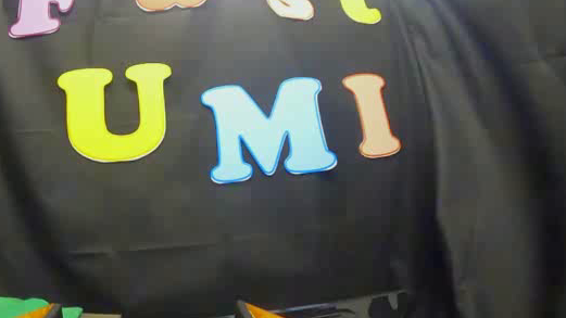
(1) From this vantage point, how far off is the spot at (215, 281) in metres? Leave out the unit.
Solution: 0.916
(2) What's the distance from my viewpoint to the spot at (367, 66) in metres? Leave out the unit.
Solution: 1.166
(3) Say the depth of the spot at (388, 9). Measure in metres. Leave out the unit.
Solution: 1.274
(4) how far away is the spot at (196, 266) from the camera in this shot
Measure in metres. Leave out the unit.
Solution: 0.906
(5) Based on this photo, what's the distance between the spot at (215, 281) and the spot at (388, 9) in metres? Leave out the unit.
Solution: 1.279
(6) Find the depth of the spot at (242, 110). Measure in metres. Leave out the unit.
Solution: 0.997
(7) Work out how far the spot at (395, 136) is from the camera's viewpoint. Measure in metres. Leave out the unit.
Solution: 1.153
